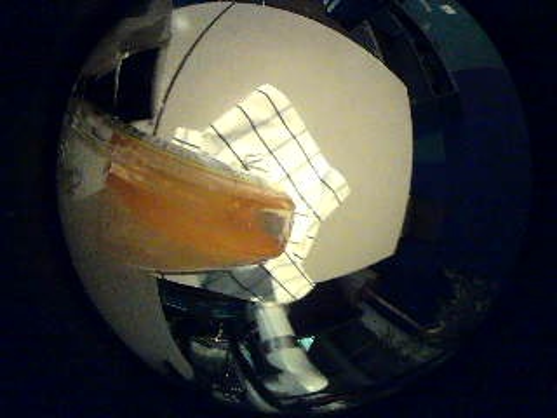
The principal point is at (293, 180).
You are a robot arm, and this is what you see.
- Who is nearer to the camera, the white table at (357, 87) or the grey check at (279, 148)?
1. the grey check
2. the white table
- 1. the grey check
- Which is more close to camera, the surface at (382, 89) or the surface at (340, 197)?
1. the surface at (382, 89)
2. the surface at (340, 197)
- 2. the surface at (340, 197)
- what is distance of the surface at (315, 255) to the camera
1. 0.910 m
2. 0.522 m
3. 0.299 m
4. 0.172 m
- 3. 0.299 m
- how far away is the surface at (413, 161) from the camera in this shot
1. 1.133 m
2. 0.262 m
3. 0.544 m
- 1. 1.133 m
- camera to the surface at (375, 232) distance pls
1. 0.373 m
2. 1.512 m
3. 0.948 m
4. 0.595 m
- 1. 0.373 m
- Roughly how far is the grey check at (279, 148) from the surface at (375, 232) in the actual scene?
1. 0.269 m
2. 0.393 m
- 2. 0.393 m
- Give me the depth of the surface at (270, 289).
1. 0.220 m
2. 0.115 m
- 1. 0.220 m
- The surface at (241, 80): less than 0.5 m from camera?
1. Yes
2. No
- 1. Yes
